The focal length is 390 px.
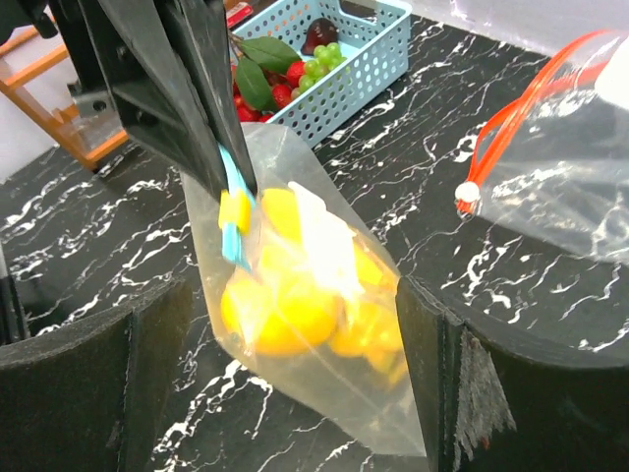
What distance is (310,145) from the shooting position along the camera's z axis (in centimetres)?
48.8

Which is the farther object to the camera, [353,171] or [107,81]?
[353,171]

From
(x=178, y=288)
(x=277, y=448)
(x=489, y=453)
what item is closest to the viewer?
(x=489, y=453)

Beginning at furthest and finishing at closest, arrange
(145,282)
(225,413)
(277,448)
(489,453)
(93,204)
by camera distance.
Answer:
(93,204)
(145,282)
(225,413)
(277,448)
(489,453)

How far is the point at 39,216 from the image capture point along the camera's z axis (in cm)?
58.0

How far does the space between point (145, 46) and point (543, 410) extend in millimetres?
164

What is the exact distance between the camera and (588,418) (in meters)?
0.06

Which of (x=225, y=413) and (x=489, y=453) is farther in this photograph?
(x=225, y=413)

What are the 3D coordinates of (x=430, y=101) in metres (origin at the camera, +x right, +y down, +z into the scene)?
(0.147, -0.175, 0.490)

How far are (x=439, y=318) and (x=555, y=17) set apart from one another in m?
0.52

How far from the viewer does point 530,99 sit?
0.29 m

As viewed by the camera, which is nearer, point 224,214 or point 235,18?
point 224,214

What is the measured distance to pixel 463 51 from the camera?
52.6 cm

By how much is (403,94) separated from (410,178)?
0.14m

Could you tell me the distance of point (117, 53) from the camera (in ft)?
0.54

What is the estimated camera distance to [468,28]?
55.3 centimetres

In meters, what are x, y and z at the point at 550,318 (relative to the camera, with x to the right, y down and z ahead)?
(0.196, 0.065, 0.319)

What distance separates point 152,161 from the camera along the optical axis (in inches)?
22.68

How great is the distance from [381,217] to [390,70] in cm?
21.8

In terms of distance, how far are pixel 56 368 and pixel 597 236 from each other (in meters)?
0.41

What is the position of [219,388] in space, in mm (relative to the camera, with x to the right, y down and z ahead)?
(-90, 140, 362)

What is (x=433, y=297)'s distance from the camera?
0.402ft

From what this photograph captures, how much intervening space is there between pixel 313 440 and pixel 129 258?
0.32 m
